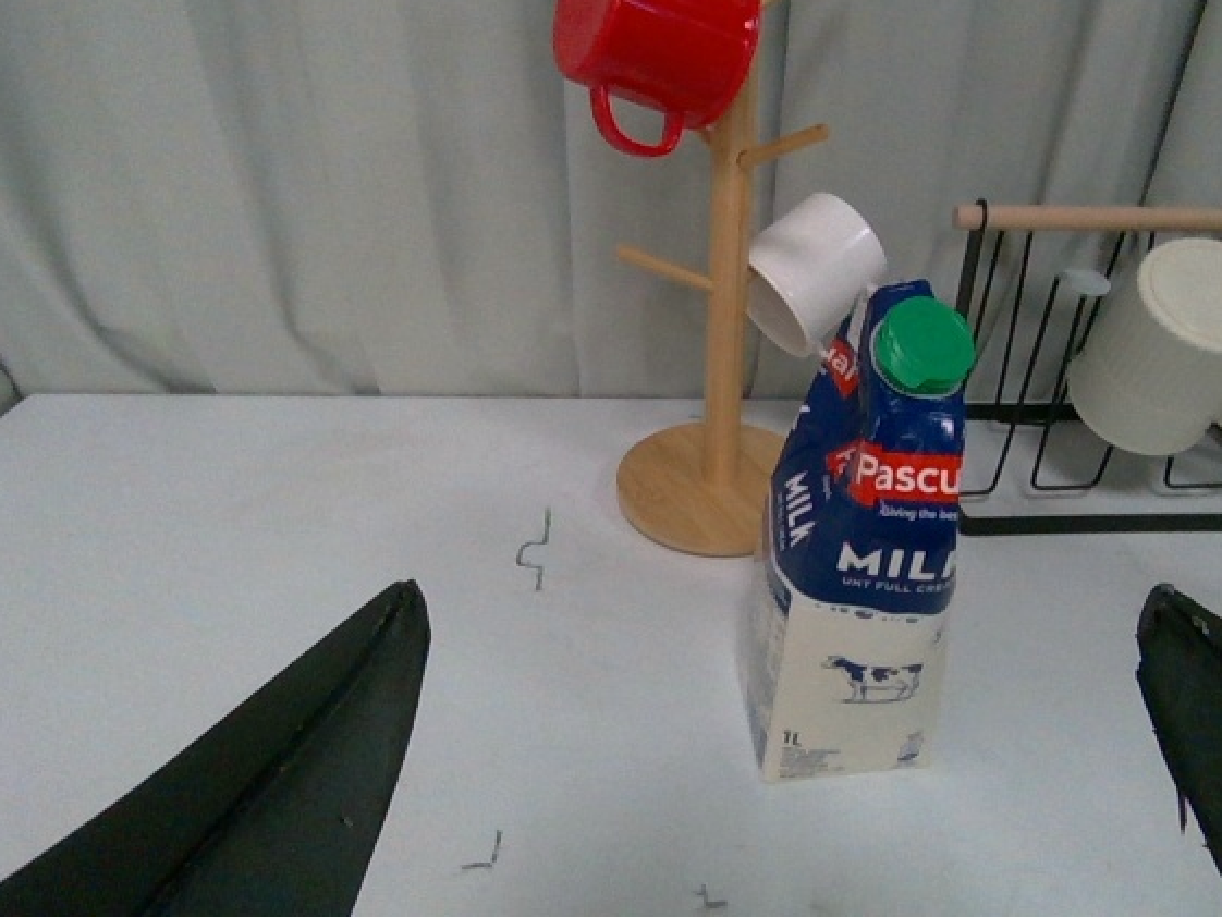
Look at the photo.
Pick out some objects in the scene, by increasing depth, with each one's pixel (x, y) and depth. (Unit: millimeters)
1. blue milk carton: [844, 645], 322 mm
2. white cup: [809, 266], 464 mm

